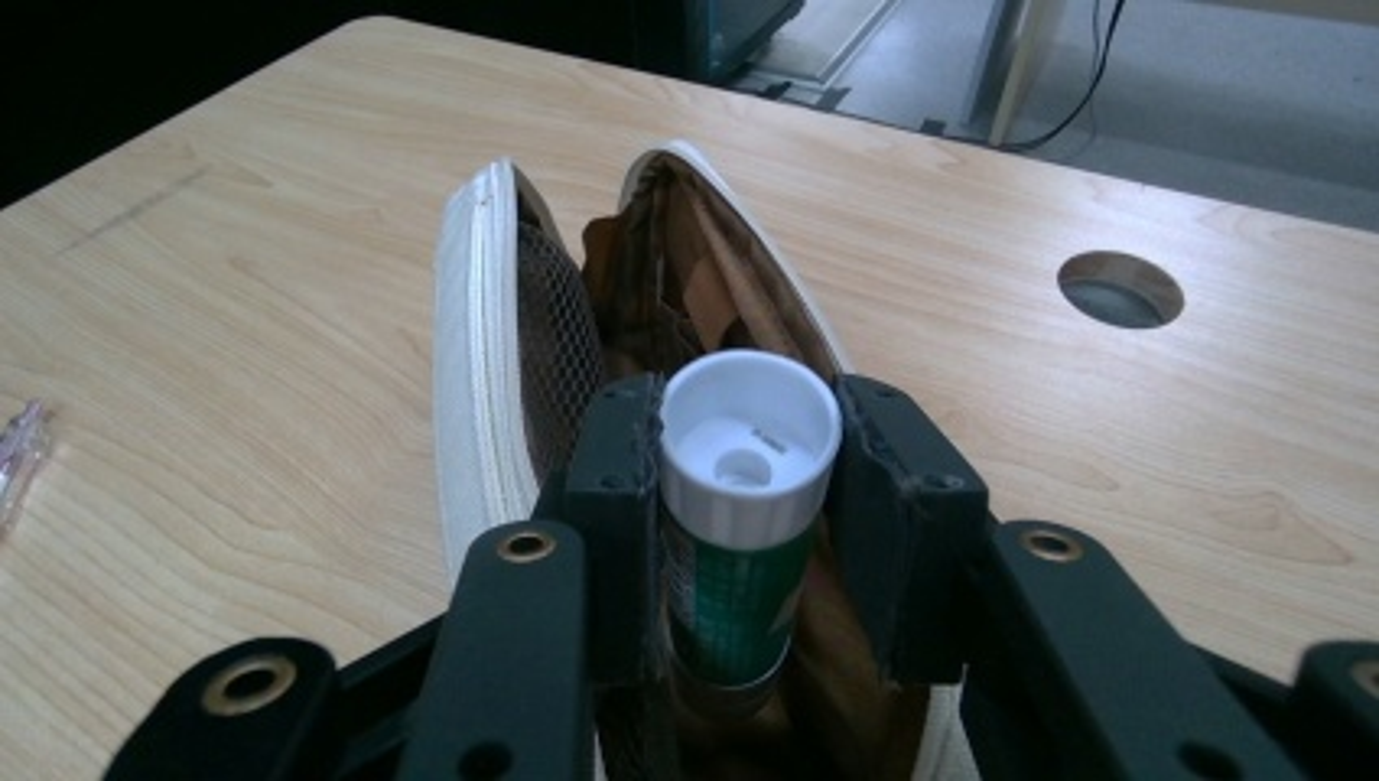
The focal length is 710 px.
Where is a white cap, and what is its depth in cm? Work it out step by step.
Pixel: (749, 408)
Edges: (751, 353), (751, 548)
Span in the image = 548 - 353 = 195 px
Real span ≈ 2.8 cm
Distance from the camera = focal length · real span / span in the image = 710 · 2.8 / 195 = 10.2 cm
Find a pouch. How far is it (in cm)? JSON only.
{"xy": [681, 291], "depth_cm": 20.9}
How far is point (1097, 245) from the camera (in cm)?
32.1
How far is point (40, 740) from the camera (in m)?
0.211
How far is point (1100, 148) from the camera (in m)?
1.431
